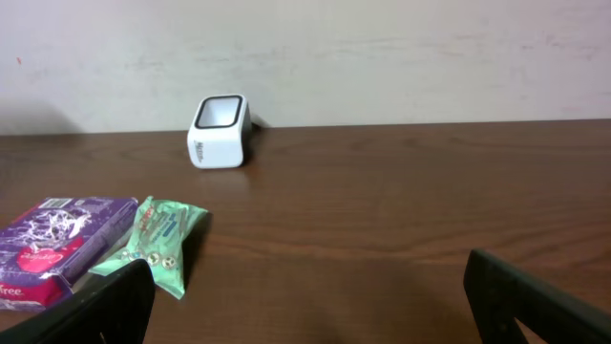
Input: Scanning the image column by column from right to left, which do you reach first, the barcode label located at column 53, row 202 or the green packet located at column 166, row 219?
Output: the green packet
Input: If this image were projected onto a thin screen and watched from behind the screen, would the barcode label located at column 53, row 202 appear to the left or right of the green packet located at column 166, row 219?
Output: right
